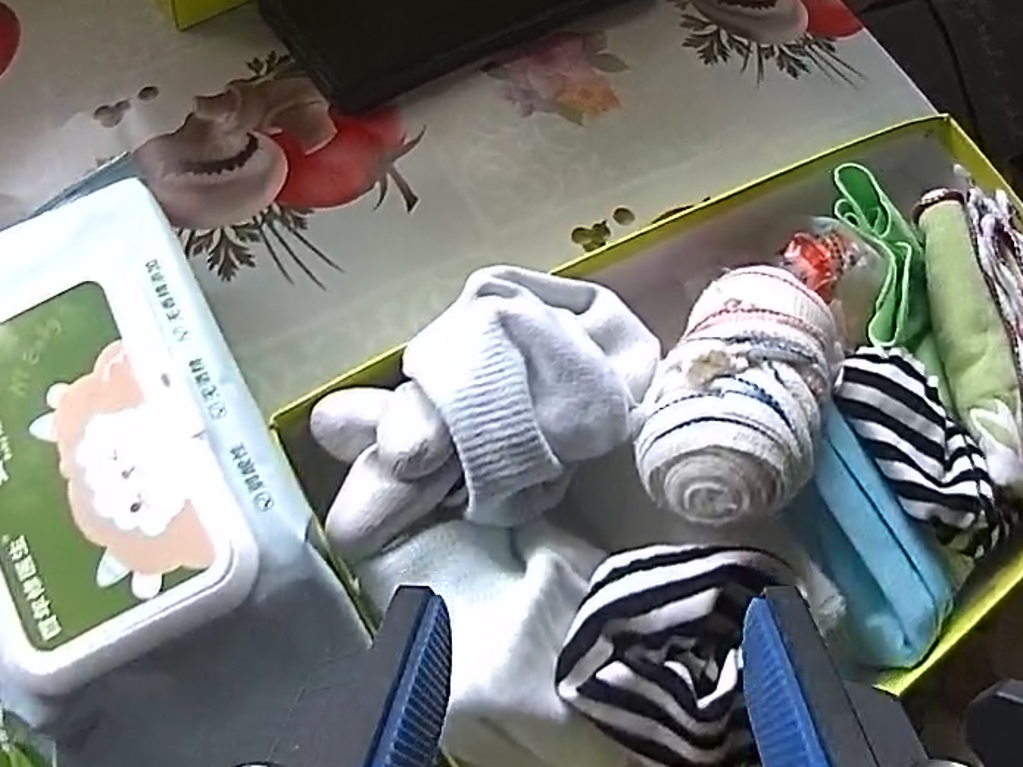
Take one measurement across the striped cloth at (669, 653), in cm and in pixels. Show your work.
True size ≈ 5.5 cm
Opposite edges: (643, 765), (695, 545)
Apparent size = sqrt((695 - 643)^2 + (765 - 545)^2) = 226 px
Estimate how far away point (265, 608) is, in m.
0.185
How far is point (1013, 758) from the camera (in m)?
0.132
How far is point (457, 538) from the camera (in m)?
0.214
